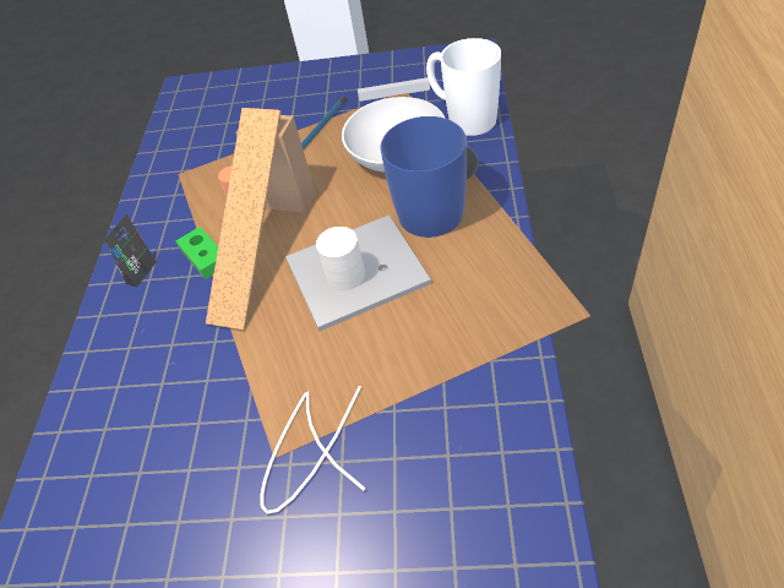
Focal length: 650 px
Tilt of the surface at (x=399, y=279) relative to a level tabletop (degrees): 0
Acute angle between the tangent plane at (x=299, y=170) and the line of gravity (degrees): 1
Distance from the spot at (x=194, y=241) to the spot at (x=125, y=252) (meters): 0.08
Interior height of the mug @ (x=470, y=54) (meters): 0.10
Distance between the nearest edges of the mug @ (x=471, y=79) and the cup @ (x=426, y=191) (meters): 0.10
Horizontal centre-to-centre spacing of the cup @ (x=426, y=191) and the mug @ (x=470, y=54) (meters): 0.18
